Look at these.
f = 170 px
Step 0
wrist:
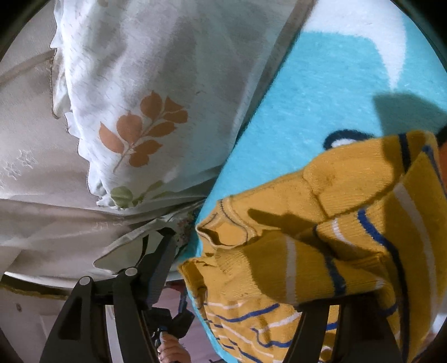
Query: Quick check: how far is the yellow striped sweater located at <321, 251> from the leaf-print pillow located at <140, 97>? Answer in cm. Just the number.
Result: 15.2
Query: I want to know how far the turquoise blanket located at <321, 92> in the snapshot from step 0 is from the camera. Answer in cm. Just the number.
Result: 9.1
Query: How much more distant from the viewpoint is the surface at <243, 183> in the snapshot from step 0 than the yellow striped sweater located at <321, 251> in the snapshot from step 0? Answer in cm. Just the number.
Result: 12.4
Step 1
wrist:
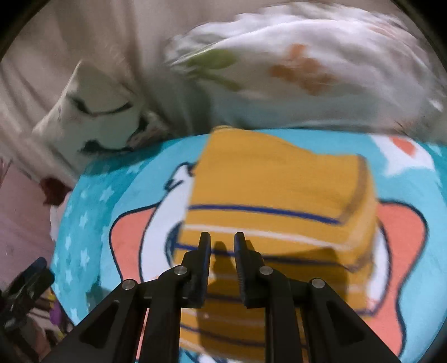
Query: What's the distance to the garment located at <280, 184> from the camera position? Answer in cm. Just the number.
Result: 15.9
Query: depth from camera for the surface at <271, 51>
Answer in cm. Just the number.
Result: 14.8
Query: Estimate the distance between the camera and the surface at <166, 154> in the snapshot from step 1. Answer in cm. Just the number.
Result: 33.9
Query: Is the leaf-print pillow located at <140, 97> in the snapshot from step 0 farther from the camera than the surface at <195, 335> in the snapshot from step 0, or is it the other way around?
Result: surface at <195, 335> in the snapshot from step 0
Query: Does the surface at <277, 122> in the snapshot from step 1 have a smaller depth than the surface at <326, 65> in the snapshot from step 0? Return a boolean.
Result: False
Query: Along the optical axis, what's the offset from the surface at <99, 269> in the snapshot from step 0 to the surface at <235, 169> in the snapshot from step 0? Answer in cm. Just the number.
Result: -5.6
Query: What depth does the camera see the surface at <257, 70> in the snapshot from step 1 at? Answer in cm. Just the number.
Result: 17.9
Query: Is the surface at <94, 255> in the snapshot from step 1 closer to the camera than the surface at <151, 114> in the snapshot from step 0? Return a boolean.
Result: False
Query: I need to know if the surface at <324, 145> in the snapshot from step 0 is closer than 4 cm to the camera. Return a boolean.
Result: False
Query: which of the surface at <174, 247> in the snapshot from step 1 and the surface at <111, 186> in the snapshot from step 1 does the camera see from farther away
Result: surface at <111, 186> in the snapshot from step 1
